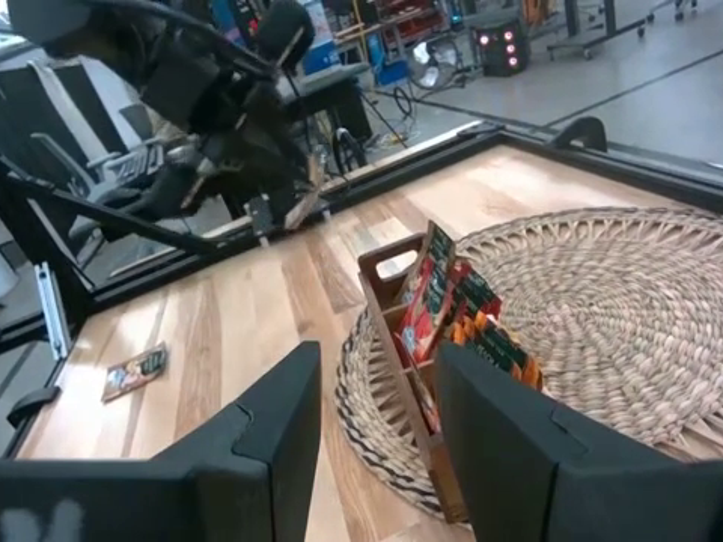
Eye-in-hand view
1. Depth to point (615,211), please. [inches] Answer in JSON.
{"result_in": 20.1}
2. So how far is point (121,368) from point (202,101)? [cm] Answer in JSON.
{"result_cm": 37.0}
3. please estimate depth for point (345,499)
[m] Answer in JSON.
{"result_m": 0.321}
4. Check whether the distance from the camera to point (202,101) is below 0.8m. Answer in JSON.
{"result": true}
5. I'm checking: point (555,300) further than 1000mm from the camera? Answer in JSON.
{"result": false}
